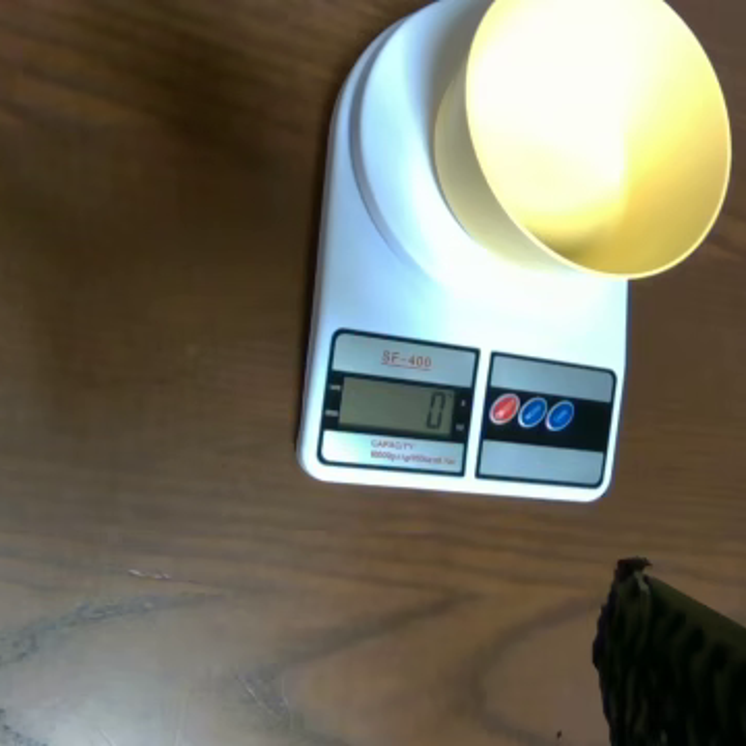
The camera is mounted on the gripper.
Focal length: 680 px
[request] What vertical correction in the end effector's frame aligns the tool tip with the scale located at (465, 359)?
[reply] down 2.0 in
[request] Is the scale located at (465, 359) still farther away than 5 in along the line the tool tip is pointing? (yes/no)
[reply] yes
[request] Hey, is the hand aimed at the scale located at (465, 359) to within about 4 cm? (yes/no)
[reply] no
